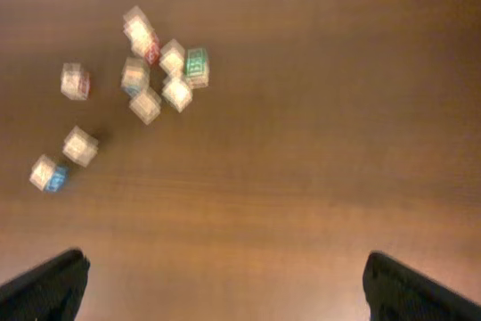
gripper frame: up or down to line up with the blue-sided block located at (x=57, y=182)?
Down
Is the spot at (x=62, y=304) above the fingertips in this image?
No
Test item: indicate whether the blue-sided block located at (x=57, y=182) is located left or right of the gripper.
Left
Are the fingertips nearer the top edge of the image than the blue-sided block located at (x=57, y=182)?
No
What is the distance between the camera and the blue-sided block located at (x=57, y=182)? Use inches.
17.2 inches
